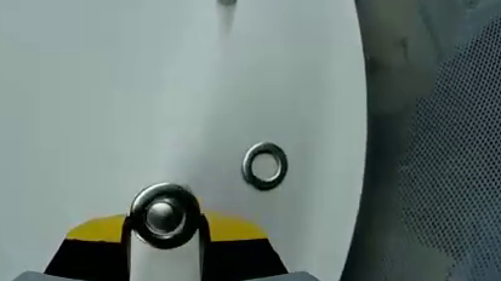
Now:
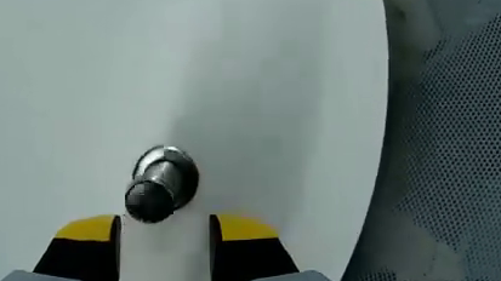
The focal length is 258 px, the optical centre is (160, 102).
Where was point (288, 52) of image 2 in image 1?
[272, 104]
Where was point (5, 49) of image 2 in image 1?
[39, 97]
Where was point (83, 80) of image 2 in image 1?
[107, 128]
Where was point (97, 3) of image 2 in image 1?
[118, 64]
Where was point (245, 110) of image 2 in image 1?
[237, 152]
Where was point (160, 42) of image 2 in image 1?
[170, 99]
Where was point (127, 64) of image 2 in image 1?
[144, 116]
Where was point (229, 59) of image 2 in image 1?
[224, 112]
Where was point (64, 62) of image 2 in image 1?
[92, 112]
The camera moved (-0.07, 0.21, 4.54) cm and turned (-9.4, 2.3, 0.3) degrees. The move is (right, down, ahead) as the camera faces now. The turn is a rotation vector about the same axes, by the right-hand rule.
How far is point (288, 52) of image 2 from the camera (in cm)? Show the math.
Same point in image 1: (272, 104)
Lens distortion: too large to triangulate
Depth ≈ 15.9 cm
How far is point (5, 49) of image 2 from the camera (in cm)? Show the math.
Same point in image 1: (39, 97)
Lens distortion: too large to triangulate
Depth ≈ 18.8 cm
